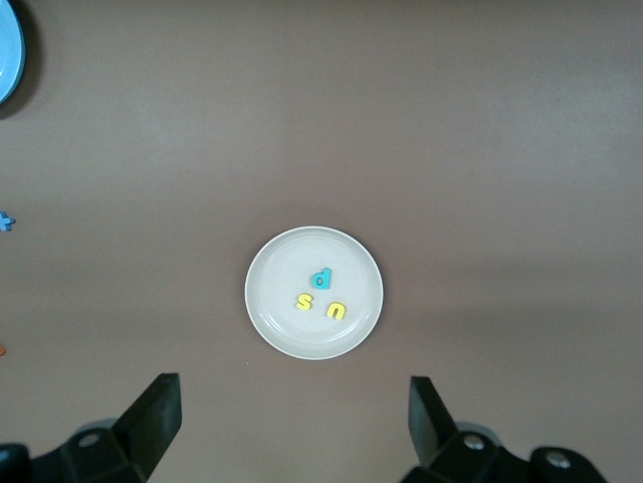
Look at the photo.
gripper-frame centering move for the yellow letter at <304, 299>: 13 millimeters to the left / 70 millimeters down
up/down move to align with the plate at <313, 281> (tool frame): 43 millimeters down
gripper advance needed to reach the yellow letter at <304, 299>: 404 millimeters
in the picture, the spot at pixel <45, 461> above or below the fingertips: below
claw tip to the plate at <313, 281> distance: 408 millimeters
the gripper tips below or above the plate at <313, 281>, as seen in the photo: below
